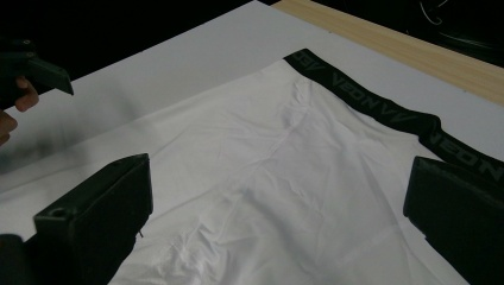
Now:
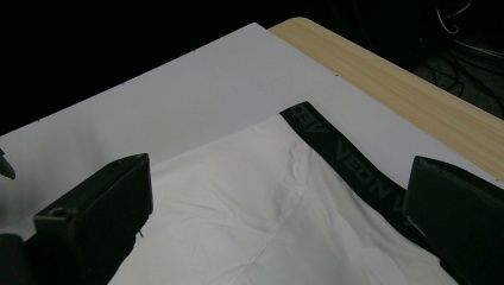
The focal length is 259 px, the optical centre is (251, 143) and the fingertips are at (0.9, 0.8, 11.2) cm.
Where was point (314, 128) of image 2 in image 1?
[313, 67]
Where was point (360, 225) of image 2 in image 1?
[355, 124]
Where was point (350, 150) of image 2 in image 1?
[343, 78]
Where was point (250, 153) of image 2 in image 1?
[259, 89]
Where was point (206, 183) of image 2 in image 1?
[223, 112]
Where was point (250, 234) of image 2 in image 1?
[264, 141]
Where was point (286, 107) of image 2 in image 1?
[288, 54]
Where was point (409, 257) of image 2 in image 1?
[394, 139]
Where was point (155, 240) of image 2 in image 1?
[183, 153]
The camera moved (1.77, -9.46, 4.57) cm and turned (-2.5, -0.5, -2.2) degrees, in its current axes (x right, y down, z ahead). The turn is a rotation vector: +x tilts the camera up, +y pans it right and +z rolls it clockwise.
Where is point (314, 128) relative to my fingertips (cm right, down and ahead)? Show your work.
In image 1: (313, 67)
Lens distortion: small
Without the rotation = (313, 67) rotated by (2.5, 0.5, 2.2) degrees = (319, 57)
Parallax in y = 57 - 128 = -71 px
Pixels from centre = 57 - 143 = -86 px
Depth = (focal length * move down - pixels from centre * move ahead) / parallax = (259 * (-9.46) - (-86) * 4.57) / (-71) = (-2450.14 - (-393.02)) / (-71) = -2057.12 / (-71) = 29.0 cm
Right of the camera = (x - centre x) * depth / focal length = (314 - 251) * 29.0 / 259 = 7.1 cm
Down from the camera = (y - centre y) * depth / focal length = (128 - 143) * 29.0 / 259 = -1.7 cm
Offset = (right, down, depth) - fingertips = (7.1, -1.7, 29.0) - (0.9, 0.8, 11.2) = (6.2, -2.5, 17.8) cm
Would closing now pinch that exact spot? no
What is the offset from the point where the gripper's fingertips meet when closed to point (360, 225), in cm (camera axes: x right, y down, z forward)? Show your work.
In image 1: (355, 124)
Lens distortion: small
Without the rotation = (355, 124) rotated by (2.5, 0.5, 2.2) degrees = (359, 117)
Parallax in y = 117 - 225 = -108 px
Pixels from centre = 117 - 143 = -26 px
Depth = (focal length * move down - pixels from centre * move ahead) / parallax = (259 * (-9.46) - (-26) * 4.57) / (-108) = (-2450.14 - (-118.82)) / (-108) = -2331.32 / (-108) = 21.6 cm
Right of the camera = (x - centre x) * depth / focal length = (360 - 251) * 21.6 / 259 = 9.1 cm
Down from the camera = (y - centre y) * depth / focal length = (225 - 143) * 21.6 / 259 = 6.8 cm
Offset = (right, down, depth) - fingertips = (9.1, 6.8, 21.6) - (0.9, 0.8, 11.2) = (8.2, 6.0, 10.4) cm
Would closing now pinch that exact spot? no
